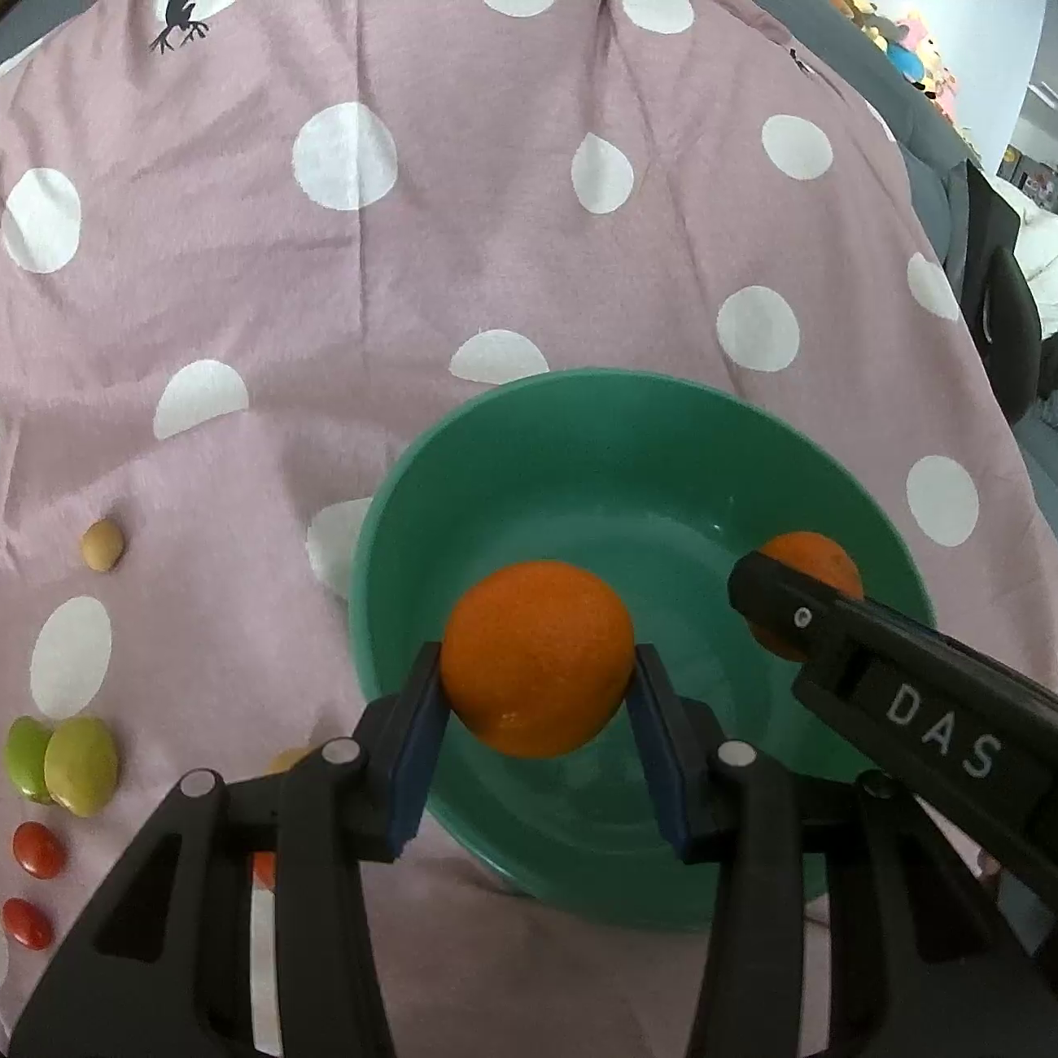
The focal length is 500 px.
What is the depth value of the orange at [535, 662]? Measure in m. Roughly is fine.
0.10 meters
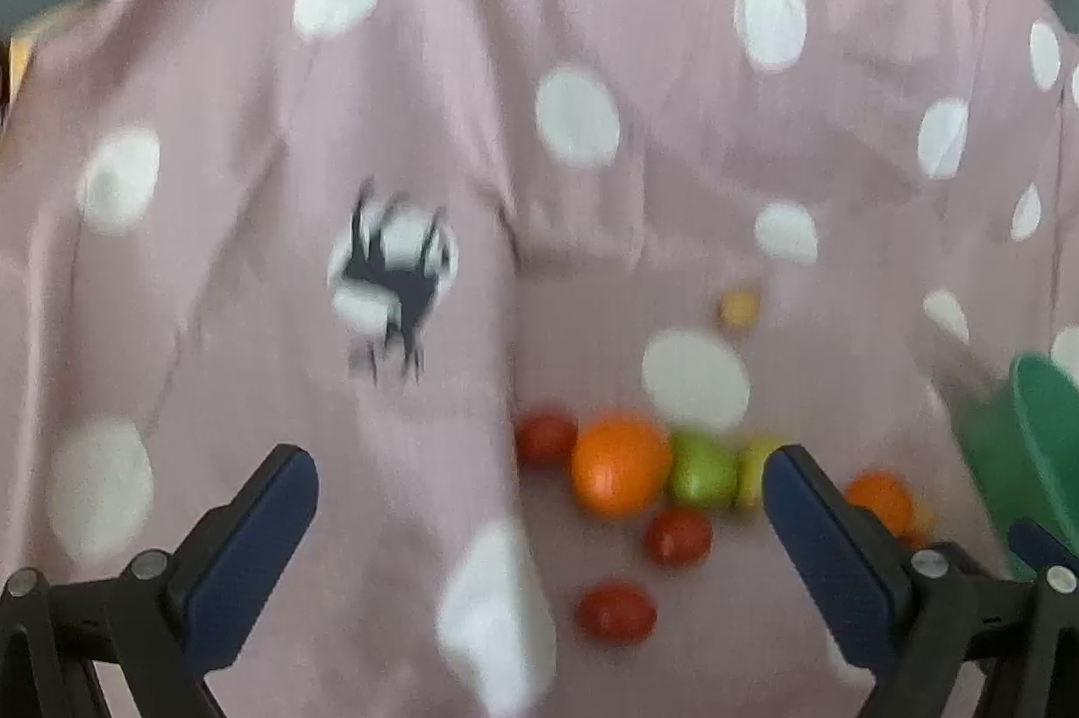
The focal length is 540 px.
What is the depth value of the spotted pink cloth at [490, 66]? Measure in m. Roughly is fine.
0.30 meters
